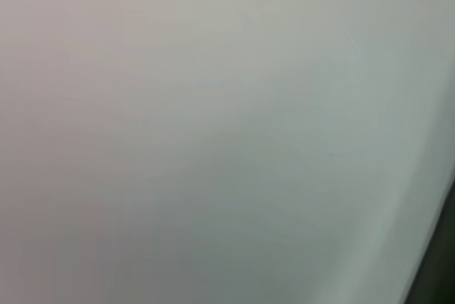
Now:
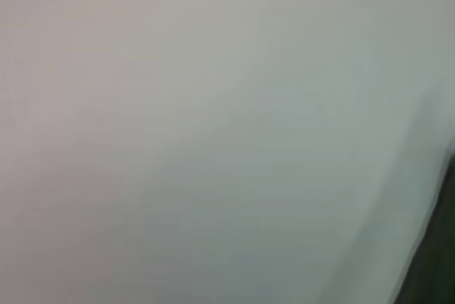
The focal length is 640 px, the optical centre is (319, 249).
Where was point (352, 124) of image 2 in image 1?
[405, 54]
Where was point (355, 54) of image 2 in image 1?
out of view
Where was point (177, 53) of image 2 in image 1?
out of view
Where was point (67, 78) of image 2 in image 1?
out of view
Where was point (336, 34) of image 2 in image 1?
out of view
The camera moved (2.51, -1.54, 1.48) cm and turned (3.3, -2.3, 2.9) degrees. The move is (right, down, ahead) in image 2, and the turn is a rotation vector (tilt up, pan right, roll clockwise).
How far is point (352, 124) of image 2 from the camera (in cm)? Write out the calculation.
In image 1: (405, 54)
Lens distortion: small
Corrected for the turn = (405, 54) rotated by (-3.3, 2.3, -2.9) degrees = (421, 88)
Shift in x = 421 - 352 = 69 px
Pixels from centre = 421 - 319 = 102 px
Depth = (focal length × move right - pixels from centre × move ahead) / shift = (640 × 2.51 - 102 × 1.48) / 69 = (1606.4 - 150.96) / 69 = 1455.44 / 69 = 21.1 cm
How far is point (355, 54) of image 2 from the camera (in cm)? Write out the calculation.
In image 1: out of view, so can't triangulate
Depth ≈ 21.8 cm
